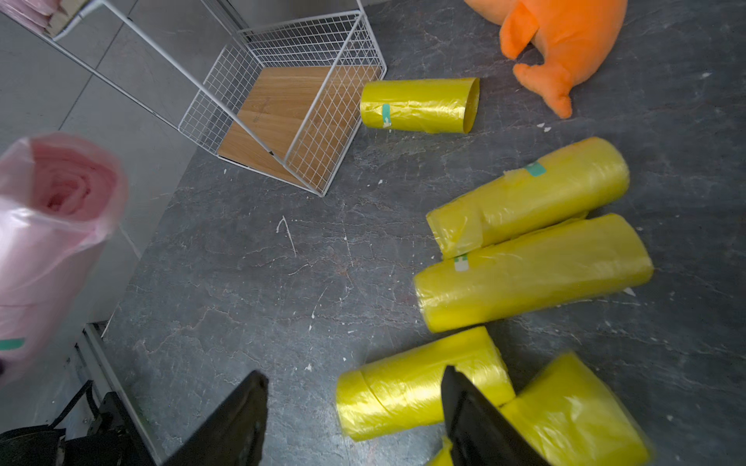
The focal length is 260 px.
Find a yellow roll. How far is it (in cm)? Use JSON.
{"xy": [579, 177], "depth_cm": 18.6}
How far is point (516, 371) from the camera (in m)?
0.206
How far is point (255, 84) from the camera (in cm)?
52.2
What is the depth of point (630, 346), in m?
0.182
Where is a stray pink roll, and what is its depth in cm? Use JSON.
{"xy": [63, 180], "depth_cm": 11.0}
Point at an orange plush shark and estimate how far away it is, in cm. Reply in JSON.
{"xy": [571, 30], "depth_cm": 22.4}
